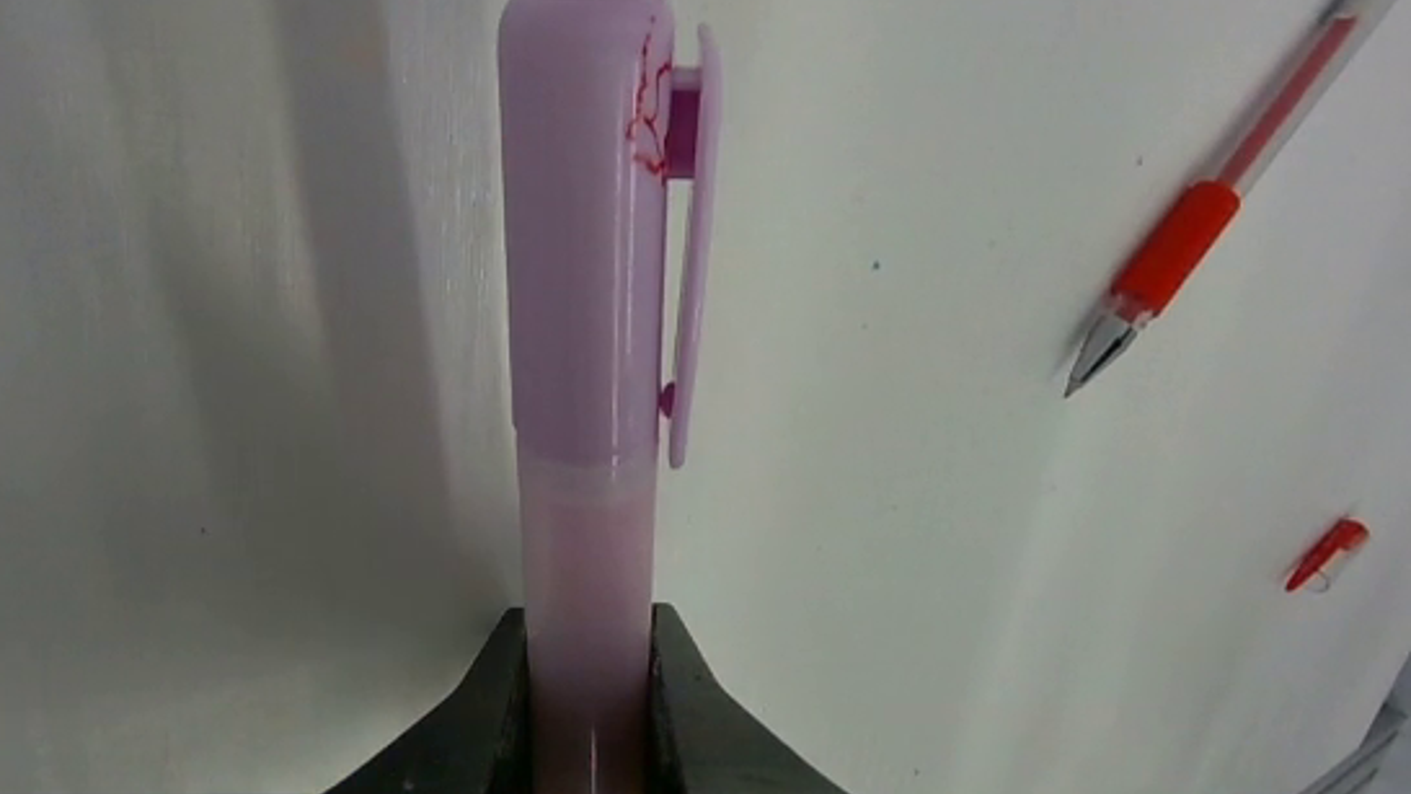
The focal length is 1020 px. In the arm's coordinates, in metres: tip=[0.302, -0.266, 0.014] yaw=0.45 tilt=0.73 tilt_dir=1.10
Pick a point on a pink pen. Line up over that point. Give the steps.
Pink pen: pixel (603, 120)
Spot straight below the gripper: (560, 606)
Error right in the image ≈ -0.023 m, after correcting for the viewing angle (in raw pixels, the point is right of the landing spot)
Error up in the image ≈ 0.074 m
Image right, in the arm's axes = (cos(yaw), sin(yaw)) = (cos(0.45), sin(0.45)) = (0.900, 0.435)
Image up, in the arm's axes = (-sin(yaw), cos(yaw)) = (-0.435, 0.900)
Move = error right × image right + error up × image up = -0.023 × (0.900, 0.435) + 0.074 × (-0.435, 0.900) = (-0.053, 0.057) m
New position = tip + move = (0.302, -0.266) + (-0.053, 0.057) = (0.249, -0.209) m
Distance to move = √((-0.053)² + 0.057²) = 0.078 m
Lined up before the move (within 0.02 m)? 0.078 ≥ 0.02, so no
